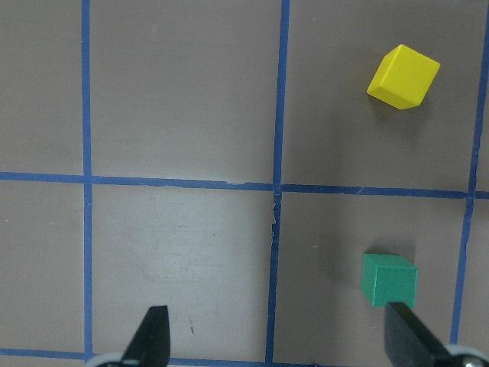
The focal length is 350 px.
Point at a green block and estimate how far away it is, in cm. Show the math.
Position in the image: (390, 277)
Edges: (360, 279), (416, 282)
Apparent size = √((416 − 360)² + (282 − 279)²) = 56 px
Actual size ≈ 6.4 cm
Distance = focal length × actual size / apparent size = 350 × 6.4 / 56 = 40.0 cm
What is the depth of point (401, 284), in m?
0.404
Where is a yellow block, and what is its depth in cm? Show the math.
Position in the image: (405, 76)
Edges: (380, 66), (427, 90)
Apparent size = √((427 − 380)² + (90 − 66)²) = 53 px
Actual size ≈ 5.8 cm
Distance = focal length × actual size / apparent size = 350 × 5.8 / 53 = 38.3 cm
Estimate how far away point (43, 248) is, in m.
0.459
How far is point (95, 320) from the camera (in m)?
0.468
